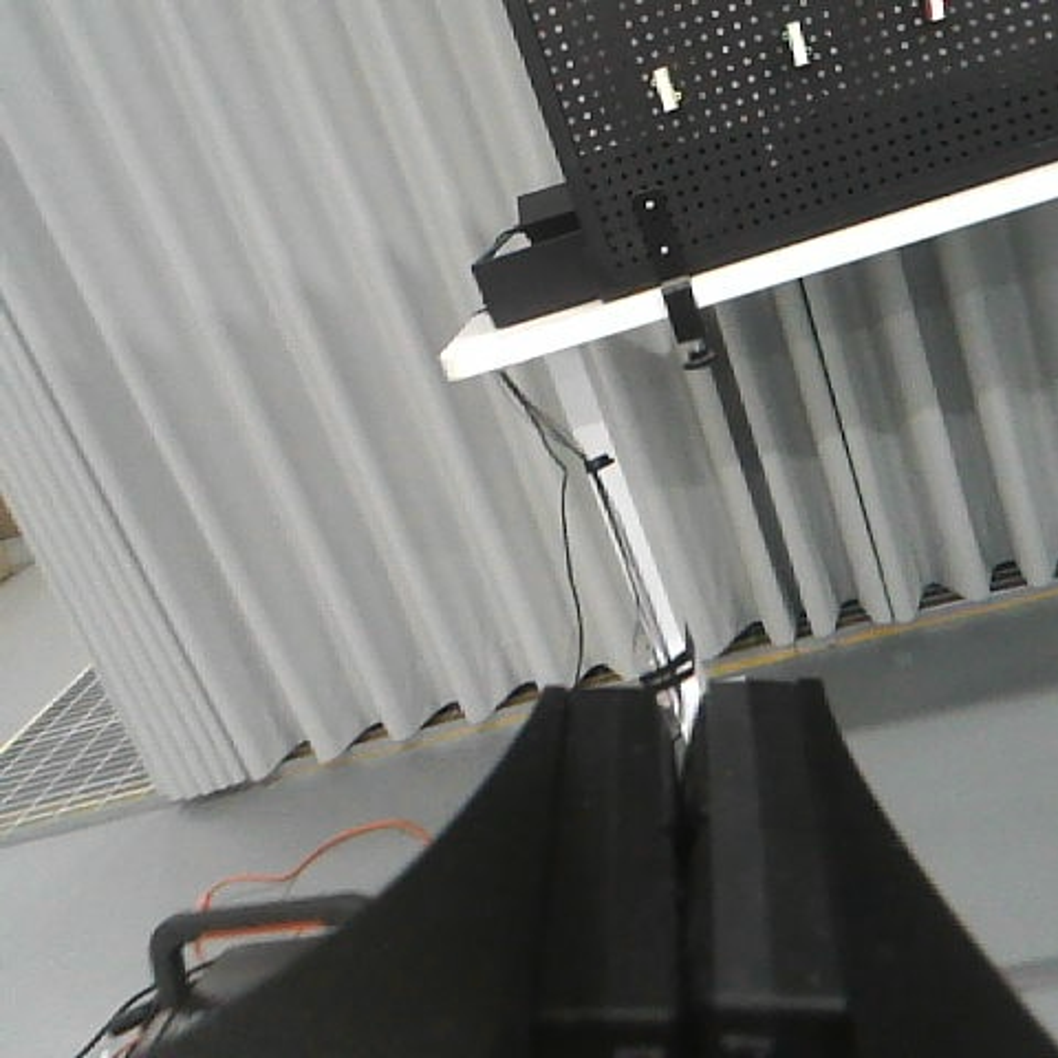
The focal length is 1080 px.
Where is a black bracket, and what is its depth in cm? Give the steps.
Location: (649, 203)
Edges: (646, 193), (702, 367)
Apparent size = sqrt((702 - 646)**2 + (367 - 193)**2) = 183 px
True size ~ 17.8 cm
Distance from the camera = focal length * true size / apparent size = 1080 * 17.8 / 183 = 105.0 cm
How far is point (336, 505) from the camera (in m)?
1.983
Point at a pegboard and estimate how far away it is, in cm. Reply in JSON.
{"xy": [765, 153], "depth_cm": 104.4}
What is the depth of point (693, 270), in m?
1.085
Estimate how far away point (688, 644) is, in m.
1.534
